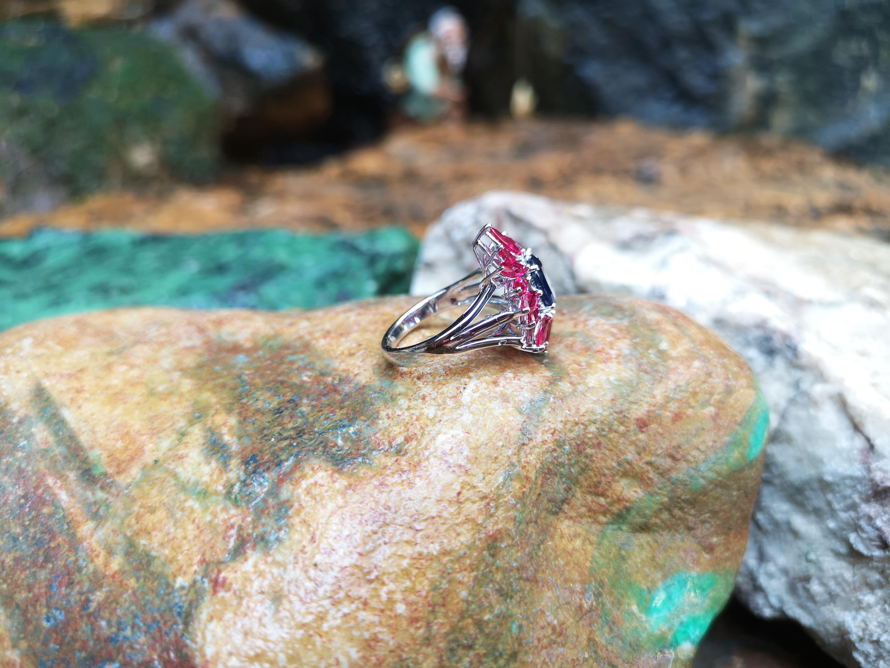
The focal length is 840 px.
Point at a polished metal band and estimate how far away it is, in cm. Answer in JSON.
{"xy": [461, 327], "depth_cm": 12.7}
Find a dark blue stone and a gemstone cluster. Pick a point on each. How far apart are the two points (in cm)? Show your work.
Dark blue stone: at (541, 285), depth ≈ 12.9 cm
Gemstone cluster: at (519, 285), depth ≈ 13.0 cm
Offset across the image ≈ 0.3 cm
Depth offset = 13.0 - 12.9 = 0.1 cm
Straight-line distance = sqrt(offset across the image^2 + depth offset^2) = sqrt(0.3^2 + 0.1^2) = 0.3 cm
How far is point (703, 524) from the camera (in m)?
0.124
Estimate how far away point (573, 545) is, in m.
0.117
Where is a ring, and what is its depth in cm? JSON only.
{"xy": [479, 293], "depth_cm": 13.4}
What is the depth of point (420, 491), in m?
0.111
